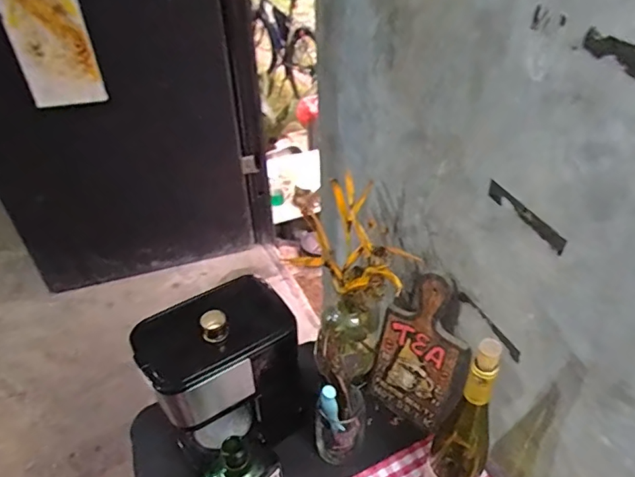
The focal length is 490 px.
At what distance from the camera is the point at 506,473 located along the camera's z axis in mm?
694

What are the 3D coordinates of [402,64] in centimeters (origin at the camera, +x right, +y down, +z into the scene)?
(11.9, -23.8, 68.6)

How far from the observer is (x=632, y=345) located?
428 mm

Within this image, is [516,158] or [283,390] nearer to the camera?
[516,158]

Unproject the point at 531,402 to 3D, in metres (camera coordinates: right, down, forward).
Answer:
(0.272, 0.209, 0.595)

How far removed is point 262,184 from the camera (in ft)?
7.395

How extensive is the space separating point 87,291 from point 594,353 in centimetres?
207.7

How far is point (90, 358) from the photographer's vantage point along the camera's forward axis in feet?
6.046

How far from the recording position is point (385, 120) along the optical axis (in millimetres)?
780

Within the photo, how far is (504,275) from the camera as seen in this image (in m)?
0.583

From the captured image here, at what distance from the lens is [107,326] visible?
76.71 inches

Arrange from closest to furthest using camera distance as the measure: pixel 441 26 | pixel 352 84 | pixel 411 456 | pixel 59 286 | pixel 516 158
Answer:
pixel 516 158
pixel 441 26
pixel 411 456
pixel 352 84
pixel 59 286

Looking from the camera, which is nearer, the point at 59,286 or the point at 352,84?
the point at 352,84

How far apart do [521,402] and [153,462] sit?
559 millimetres

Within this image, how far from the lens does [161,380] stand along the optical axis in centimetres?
62.9

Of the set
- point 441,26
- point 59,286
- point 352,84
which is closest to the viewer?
point 441,26

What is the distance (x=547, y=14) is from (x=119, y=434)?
5.396 ft

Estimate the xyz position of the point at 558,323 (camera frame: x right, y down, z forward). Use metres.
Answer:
(0.267, 0.094, 0.520)

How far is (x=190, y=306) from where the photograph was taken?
2.289ft

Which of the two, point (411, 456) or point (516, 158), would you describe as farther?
point (411, 456)

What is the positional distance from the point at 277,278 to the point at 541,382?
66.66 inches

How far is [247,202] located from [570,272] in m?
1.928

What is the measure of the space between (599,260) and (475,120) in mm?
218
